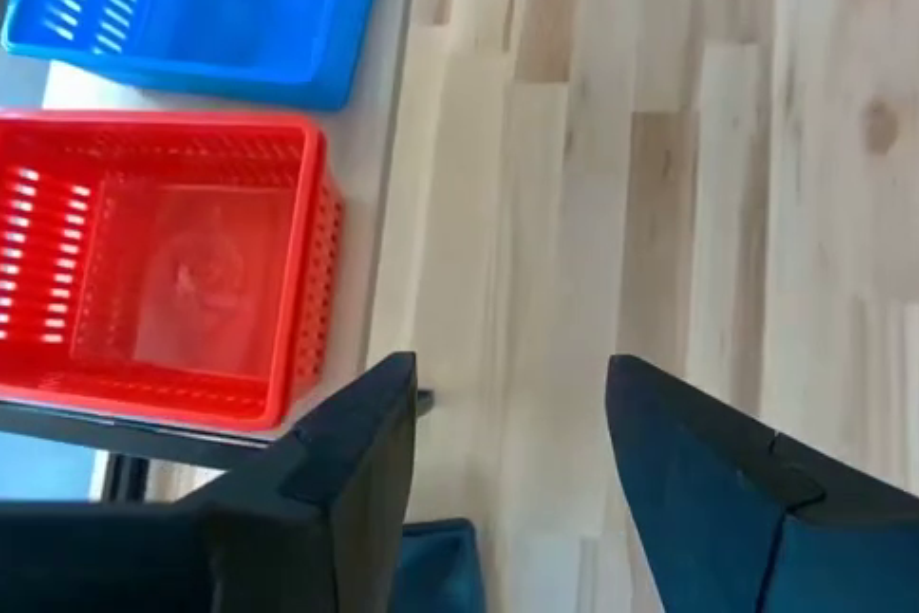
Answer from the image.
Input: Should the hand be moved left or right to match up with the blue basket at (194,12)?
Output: Left.
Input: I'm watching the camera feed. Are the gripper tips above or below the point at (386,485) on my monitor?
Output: Above.
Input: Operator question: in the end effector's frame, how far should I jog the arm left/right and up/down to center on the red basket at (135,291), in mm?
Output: Left by 171 millimetres / down by 52 millimetres.
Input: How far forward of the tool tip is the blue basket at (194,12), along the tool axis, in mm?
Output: 253 millimetres.
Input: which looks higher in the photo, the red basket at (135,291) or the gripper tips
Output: The red basket at (135,291).
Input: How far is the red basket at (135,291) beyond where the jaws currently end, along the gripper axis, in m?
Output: 0.178 metres.
